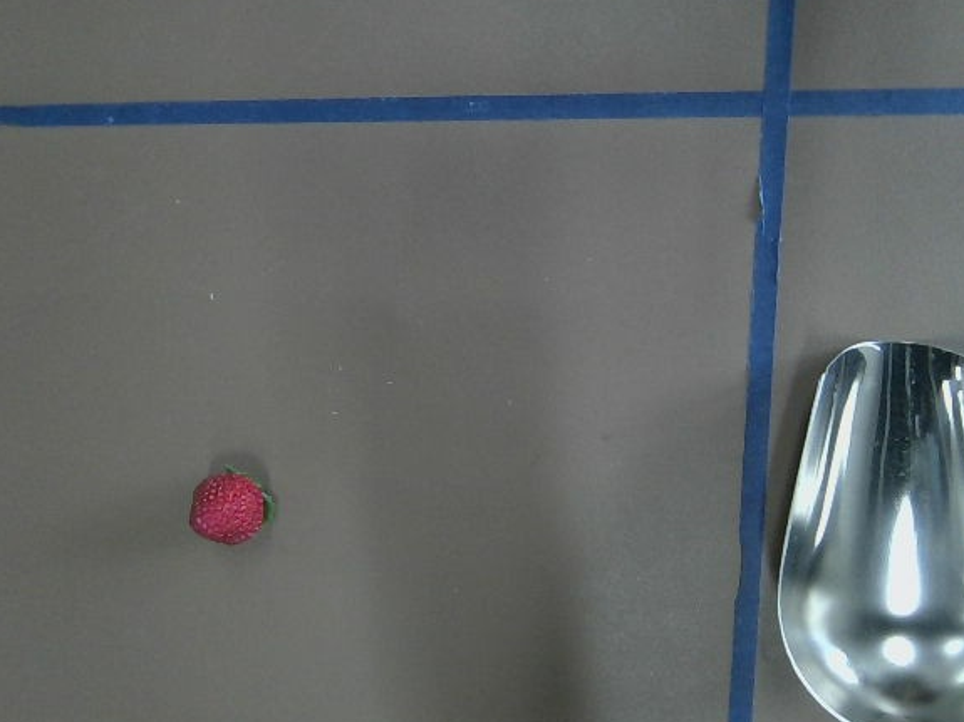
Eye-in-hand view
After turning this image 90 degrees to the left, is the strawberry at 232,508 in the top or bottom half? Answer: bottom
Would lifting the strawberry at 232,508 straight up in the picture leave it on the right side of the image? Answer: no
